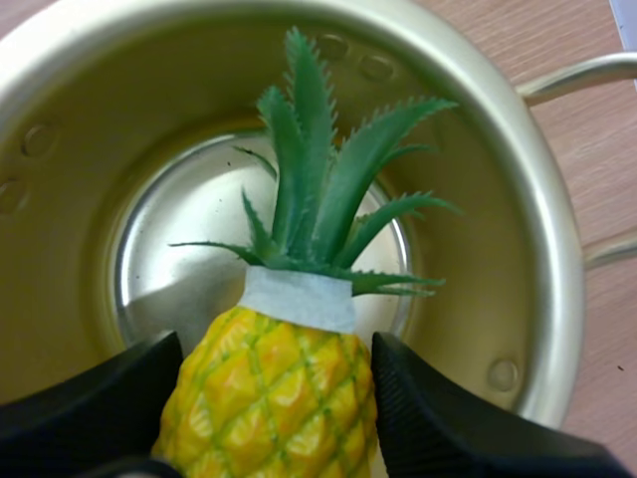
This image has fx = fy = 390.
The depth of the point at x=493, y=249 is 119 mm.
The pineapple @ x=274, y=389 sits 81 mm from the camera.
In this image, the depth of the pot @ x=70, y=250 is roughly 130 mm.
The estimated depth of the point at x=263, y=419 from the camera is 78 mm.
Of the point at x=390, y=244 and the point at x=80, y=246, the lower depth value goes to the point at x=80, y=246.
Taking depth into account, the pot @ x=70, y=250 and the pineapple @ x=274, y=389 are 94 mm apart.
